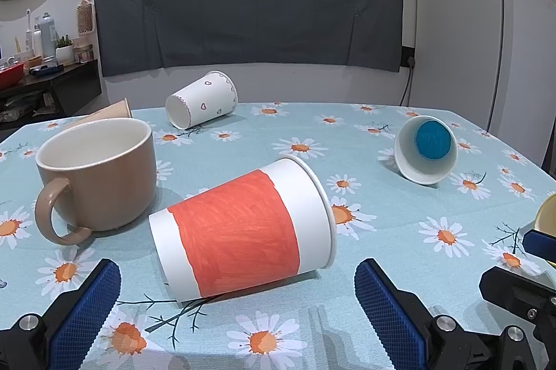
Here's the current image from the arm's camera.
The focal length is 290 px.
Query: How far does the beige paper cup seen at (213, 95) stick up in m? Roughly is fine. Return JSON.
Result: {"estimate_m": 0.06}
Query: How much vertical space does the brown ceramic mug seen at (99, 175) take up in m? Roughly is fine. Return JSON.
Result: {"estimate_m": 0.07}
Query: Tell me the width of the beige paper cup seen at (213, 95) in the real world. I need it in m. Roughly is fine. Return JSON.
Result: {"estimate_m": 0.06}
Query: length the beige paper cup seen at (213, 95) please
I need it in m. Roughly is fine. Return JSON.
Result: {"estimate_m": 0.11}
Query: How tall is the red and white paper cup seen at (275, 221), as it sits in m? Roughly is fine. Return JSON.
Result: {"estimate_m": 0.07}
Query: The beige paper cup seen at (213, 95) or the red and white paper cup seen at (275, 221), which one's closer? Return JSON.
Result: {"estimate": "red and white paper cup"}
